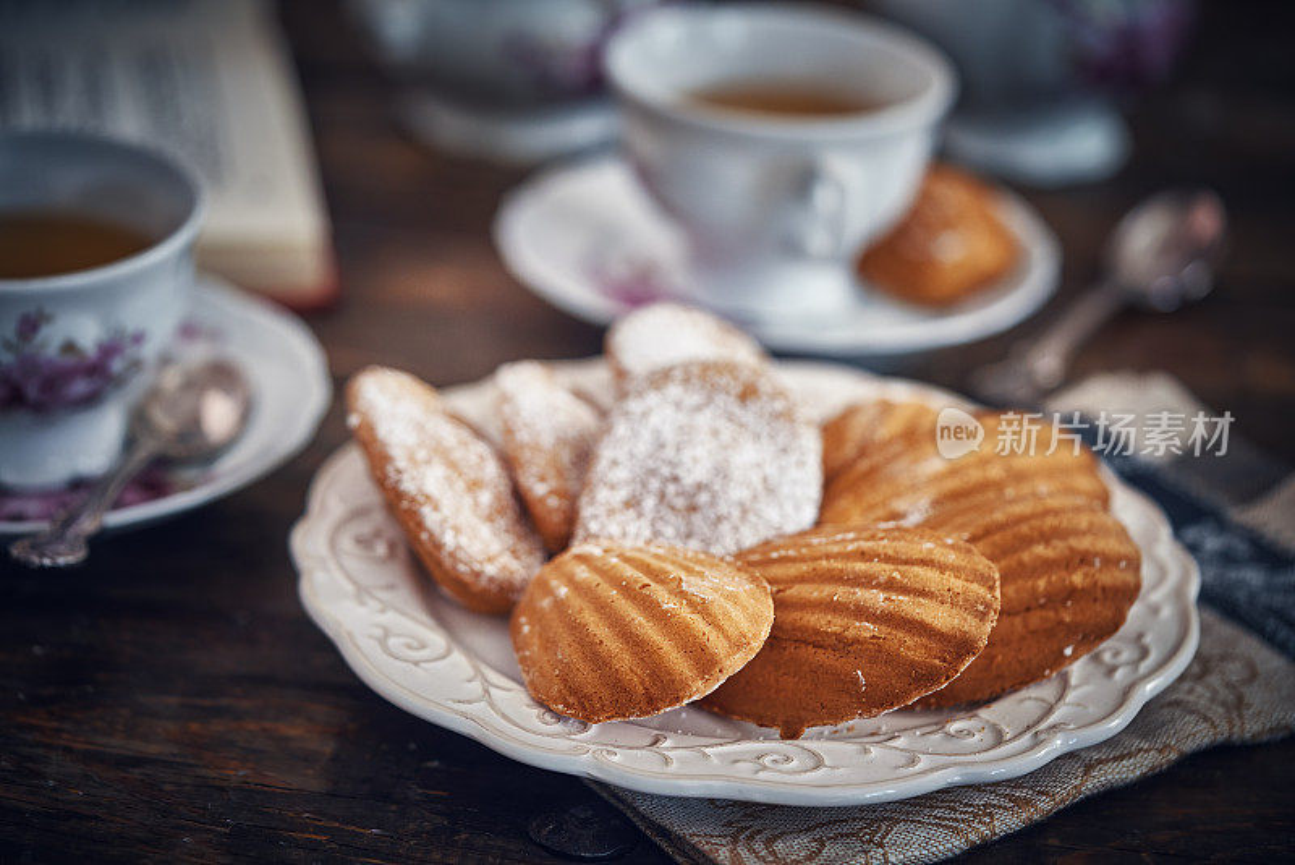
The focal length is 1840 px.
[request] Check the length of the shell-shaped cookie at (858, 624).
(A) 41 millimetres (B) 16 millimetres (C) 64 millimetres (D) 26 millimetres
[reply] C
[request] Edge to edge, how wide is the silver spoon at (1133, 274)? (Unit: millimetres)
[reply] 24 millimetres
[request] How far is it from the silver spoon at (1133, 274) over to the spoon handle at (83, 515)?
(A) 538 millimetres (B) 337 millimetres
[reply] B
